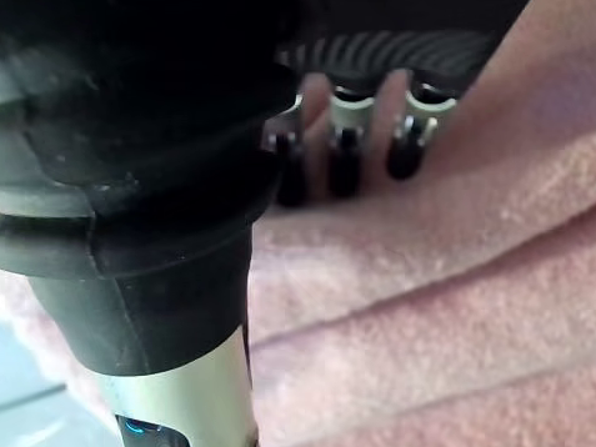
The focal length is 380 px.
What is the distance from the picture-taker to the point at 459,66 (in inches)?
3.43

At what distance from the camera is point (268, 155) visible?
70 millimetres

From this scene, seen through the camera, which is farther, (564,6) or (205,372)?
(564,6)

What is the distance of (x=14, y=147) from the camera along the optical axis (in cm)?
5.0

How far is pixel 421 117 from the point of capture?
4.89 inches

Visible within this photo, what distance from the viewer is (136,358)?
0.234 ft

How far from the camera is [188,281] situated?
67mm

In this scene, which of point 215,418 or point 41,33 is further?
point 215,418

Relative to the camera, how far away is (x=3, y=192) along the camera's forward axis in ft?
0.18

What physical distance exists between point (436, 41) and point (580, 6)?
0.10 meters

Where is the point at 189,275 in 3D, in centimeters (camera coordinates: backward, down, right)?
(-6.7, 0.9, -1.9)

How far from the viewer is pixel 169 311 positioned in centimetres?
6.8

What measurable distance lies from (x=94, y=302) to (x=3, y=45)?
0.133 ft

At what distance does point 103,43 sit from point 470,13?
6.2 centimetres

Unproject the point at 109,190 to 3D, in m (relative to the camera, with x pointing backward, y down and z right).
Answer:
(-0.056, -0.005, -0.027)

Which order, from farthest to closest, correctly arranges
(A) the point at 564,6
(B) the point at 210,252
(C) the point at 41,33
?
(A) the point at 564,6
(B) the point at 210,252
(C) the point at 41,33
